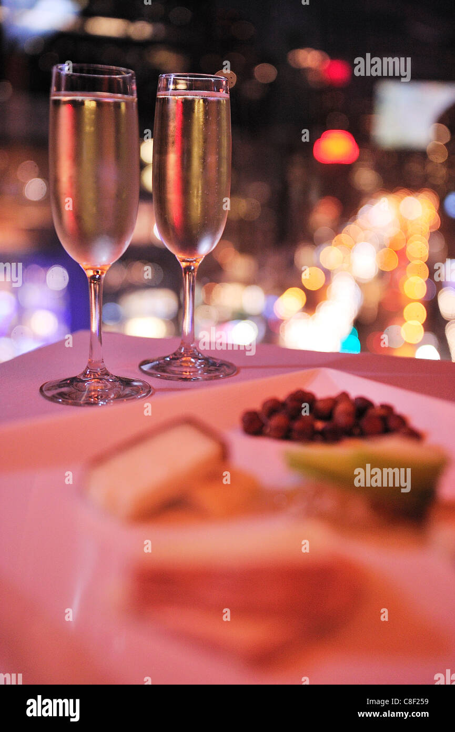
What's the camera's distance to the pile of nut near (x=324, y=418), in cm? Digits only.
60.2
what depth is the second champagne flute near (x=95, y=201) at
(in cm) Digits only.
65.6
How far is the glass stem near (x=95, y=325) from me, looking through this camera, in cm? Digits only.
68.2
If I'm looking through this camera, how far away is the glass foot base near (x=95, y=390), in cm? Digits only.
66.4
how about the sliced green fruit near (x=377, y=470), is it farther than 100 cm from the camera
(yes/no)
no
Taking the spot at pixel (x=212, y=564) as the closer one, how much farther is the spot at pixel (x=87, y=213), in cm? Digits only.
18.1
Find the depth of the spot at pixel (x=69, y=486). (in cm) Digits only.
53.3
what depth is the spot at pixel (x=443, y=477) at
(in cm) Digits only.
53.9
